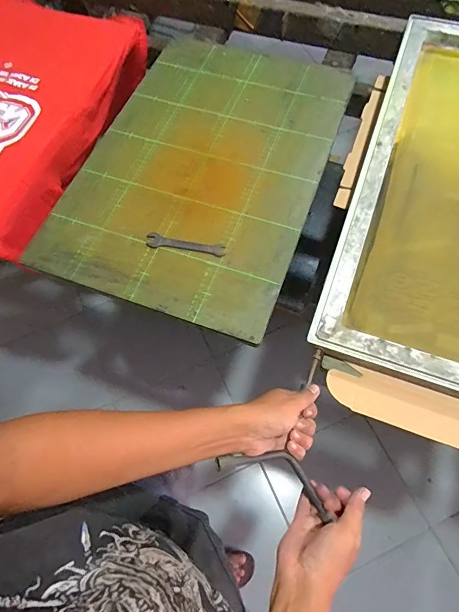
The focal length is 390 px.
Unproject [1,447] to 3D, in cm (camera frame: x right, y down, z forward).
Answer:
(-18.3, 11.3, 31.2)

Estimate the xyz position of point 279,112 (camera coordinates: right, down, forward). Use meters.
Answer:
(0.092, -0.356, 0.718)

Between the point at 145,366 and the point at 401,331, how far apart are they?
1349 millimetres

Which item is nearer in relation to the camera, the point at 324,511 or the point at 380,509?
the point at 324,511

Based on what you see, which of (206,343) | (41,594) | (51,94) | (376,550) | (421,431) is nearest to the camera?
(41,594)

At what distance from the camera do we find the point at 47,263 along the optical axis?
0.61 metres

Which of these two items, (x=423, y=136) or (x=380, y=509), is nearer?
(x=423, y=136)

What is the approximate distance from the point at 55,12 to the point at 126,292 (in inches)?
33.75

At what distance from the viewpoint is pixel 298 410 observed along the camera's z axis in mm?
451

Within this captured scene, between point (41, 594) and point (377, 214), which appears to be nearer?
point (41, 594)

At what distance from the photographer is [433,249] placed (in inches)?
22.55

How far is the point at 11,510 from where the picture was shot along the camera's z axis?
12.27 inches

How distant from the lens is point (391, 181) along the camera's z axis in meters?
0.61

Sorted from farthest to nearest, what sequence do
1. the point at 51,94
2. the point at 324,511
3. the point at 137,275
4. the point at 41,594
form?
the point at 51,94 > the point at 137,275 > the point at 324,511 > the point at 41,594

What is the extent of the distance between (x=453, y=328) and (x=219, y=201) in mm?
399

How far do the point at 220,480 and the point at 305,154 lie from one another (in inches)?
41.16

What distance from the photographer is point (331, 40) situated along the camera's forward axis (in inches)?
31.46

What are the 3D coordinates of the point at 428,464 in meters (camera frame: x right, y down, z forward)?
(0.691, 0.549, 1.354)

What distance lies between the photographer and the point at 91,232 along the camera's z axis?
0.62 metres

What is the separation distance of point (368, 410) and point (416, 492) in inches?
43.48

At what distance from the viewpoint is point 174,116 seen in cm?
72.8

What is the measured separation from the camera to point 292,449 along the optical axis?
45.3 centimetres

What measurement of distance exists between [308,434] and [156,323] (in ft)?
4.34
